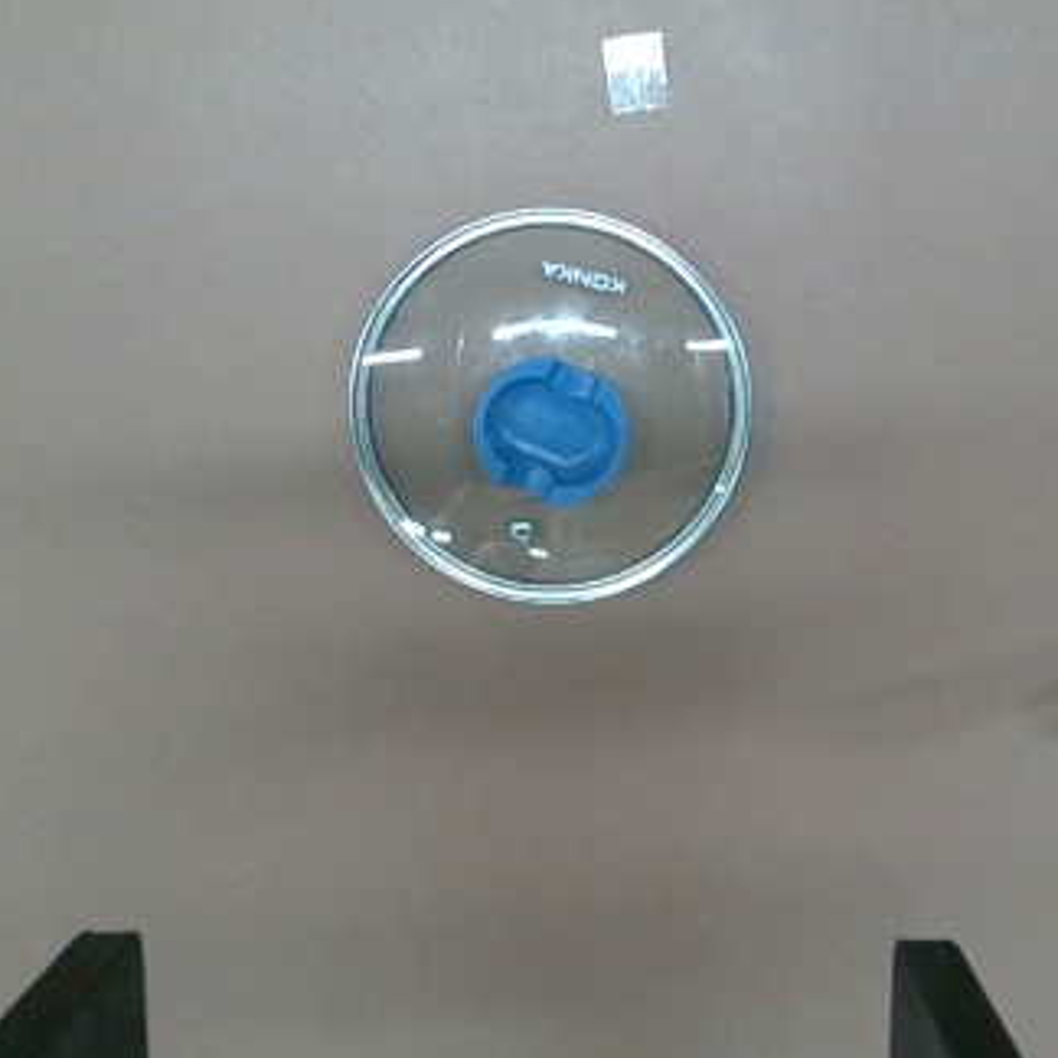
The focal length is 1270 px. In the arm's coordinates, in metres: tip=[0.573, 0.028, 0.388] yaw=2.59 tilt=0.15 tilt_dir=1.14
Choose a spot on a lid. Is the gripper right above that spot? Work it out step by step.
Lid: at (546, 390)
Going straight down, the gripper lands at: (560, 435)
Gap right in the image ≈ -0.005 m
Gap up in the image ≈ 0.018 m
Image right, in the arm's axes = (cos(yaw), sin(yaw)) = (cos(2.59), sin(2.59)) = (-0.852, 0.524)
Image up, in the arm's axes = (-sin(yaw), cos(yaw)) = (-0.524, -0.852)
Move = gap right × image right + gap up × image up = -0.005 × (-0.852, 0.524) + 0.018 × (-0.524, -0.852) = (-0.005, -0.018) m
New position = tip + move = (0.573, 0.028) + (-0.005, -0.018) = (0.568, 0.010) m
Distance to move = √((-0.005)² + (-0.018)²) = 0.019 m
Lined up (within 0.02 m)? 0.019 < 0.02, so yes
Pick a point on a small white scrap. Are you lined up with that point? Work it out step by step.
Small white scrap: at (635, 60)
Going straight down, the gripper lands at: (560, 435)
Gap right in the image ≈ 0.034 m
Gap up in the image ≈ 0.145 m
Image right, in the arm's axes = (cos(yaw), sin(yaw)) = (cos(2.59), sin(2.59)) = (-0.852, 0.524)
Image up, in the arm's axes = (-sin(yaw), cos(yaw)) = (-0.524, -0.852)
Move = gap right × image right + gap up × image up = 0.034 × (-0.852, 0.524) + 0.145 × (-0.524, -0.852) = (-0.105, -0.106) m
New position = tip + move = (0.573, 0.028) + (-0.105, -0.106) = (0.468, -0.078) m
Distance to move = √((-0.105)² + (-0.106)²) = 0.149 m
Lined up (within 0.02 m)? 0.149 ≥ 0.02, so no
